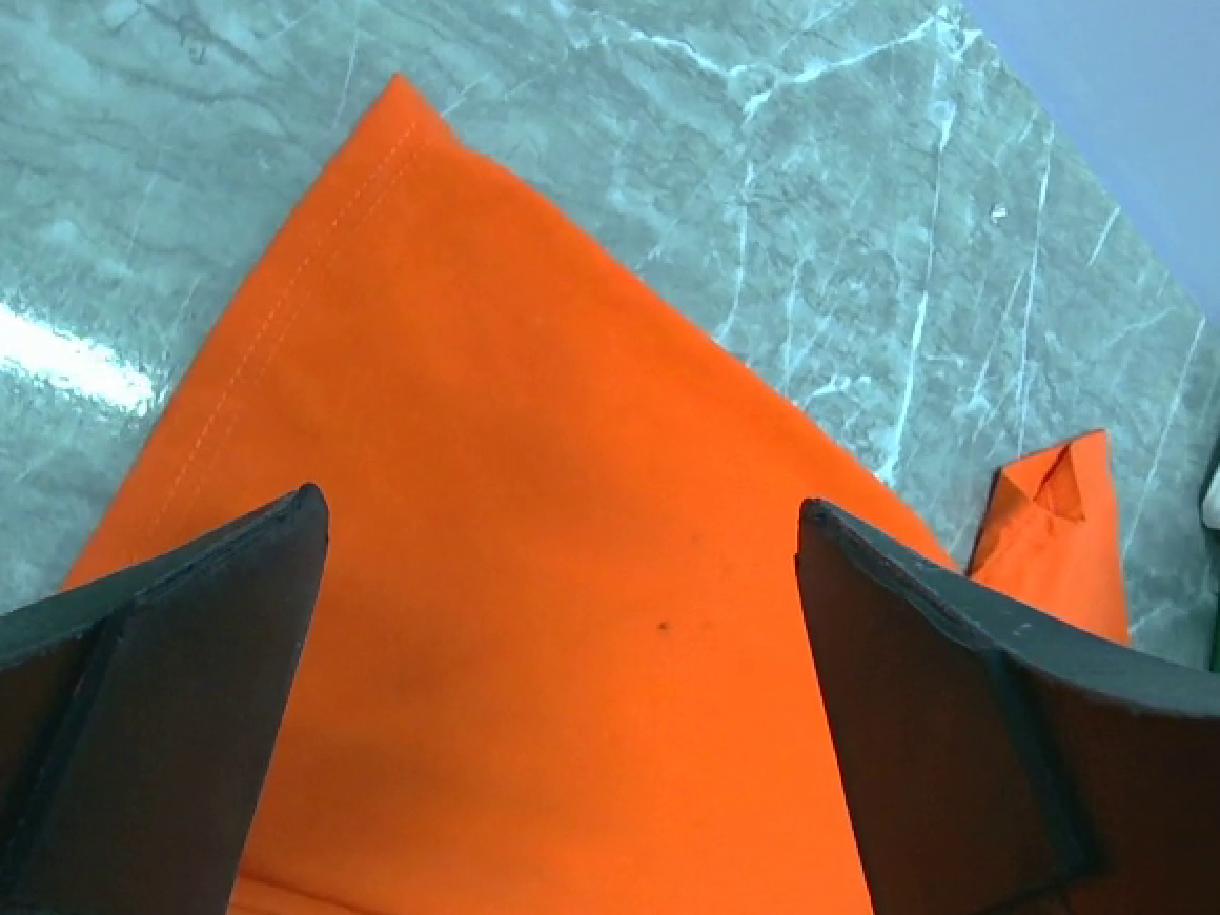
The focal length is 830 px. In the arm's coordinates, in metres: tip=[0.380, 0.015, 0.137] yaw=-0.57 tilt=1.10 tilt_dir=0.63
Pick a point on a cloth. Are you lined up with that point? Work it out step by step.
Cloth: pixel (1048, 552)
Going straight down, the gripper lands at: (340, 504)
Gap right in the picture ≈ 0.414 m
Gap up in the picture ≈ -0.027 m
Picture right, in the arm's axes = (cos(yaw), sin(yaw)) = (cos(-0.57), sin(-0.57)) = (0.842, -0.540)
Picture up, in the arm's axes = (-sin(yaw), cos(yaw)) = (0.540, 0.842)
Move = gap right × picture right + gap up × picture up = 0.414 × (0.842, -0.540) + (-0.027) × (0.540, 0.842) = (0.334, -0.246) m
New position = tip + move = (0.380, 0.015) + (0.334, -0.246) = (0.714, -0.231) m
Distance to move = √(0.334² + (-0.246)²) = 0.415 m
Lined up (within 0.02 m)? 0.415 ≥ 0.02, so no
